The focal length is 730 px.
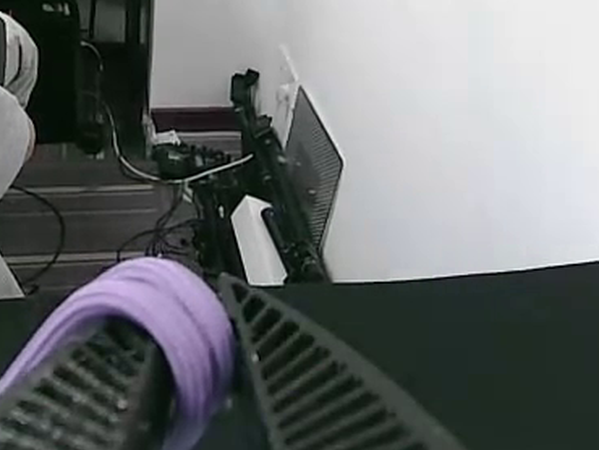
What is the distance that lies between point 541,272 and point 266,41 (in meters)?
1.304

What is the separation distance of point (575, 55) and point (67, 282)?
1.195m

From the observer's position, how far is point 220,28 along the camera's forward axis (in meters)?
1.812

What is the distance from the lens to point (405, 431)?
96 mm

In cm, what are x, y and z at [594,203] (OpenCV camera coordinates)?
(26.3, -2.1, 67.6)

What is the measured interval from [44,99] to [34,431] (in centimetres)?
180.7

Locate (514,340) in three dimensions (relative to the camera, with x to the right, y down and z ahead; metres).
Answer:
(0.156, 0.084, 0.559)

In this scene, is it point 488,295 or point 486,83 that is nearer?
point 488,295

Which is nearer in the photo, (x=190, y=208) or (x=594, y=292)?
(x=594, y=292)

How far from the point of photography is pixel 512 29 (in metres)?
0.777

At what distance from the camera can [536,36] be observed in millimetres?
737

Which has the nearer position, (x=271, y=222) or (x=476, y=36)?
(x=476, y=36)

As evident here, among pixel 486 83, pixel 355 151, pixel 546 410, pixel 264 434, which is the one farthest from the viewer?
pixel 355 151

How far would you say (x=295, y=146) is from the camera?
1.563 metres

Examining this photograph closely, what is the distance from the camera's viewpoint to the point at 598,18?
65.2 cm

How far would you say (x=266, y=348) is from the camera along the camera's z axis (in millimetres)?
113

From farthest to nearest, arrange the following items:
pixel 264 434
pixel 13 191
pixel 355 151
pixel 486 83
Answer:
1. pixel 13 191
2. pixel 355 151
3. pixel 486 83
4. pixel 264 434

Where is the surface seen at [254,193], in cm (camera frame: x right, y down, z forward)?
(-9.9, -7.0, 163.1)

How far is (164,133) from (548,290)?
1478 millimetres

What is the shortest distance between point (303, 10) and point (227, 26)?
1.244 feet

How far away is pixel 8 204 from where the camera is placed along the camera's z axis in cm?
171.5

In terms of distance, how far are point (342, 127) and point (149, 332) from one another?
1.208 m

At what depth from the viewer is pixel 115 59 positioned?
6.393ft
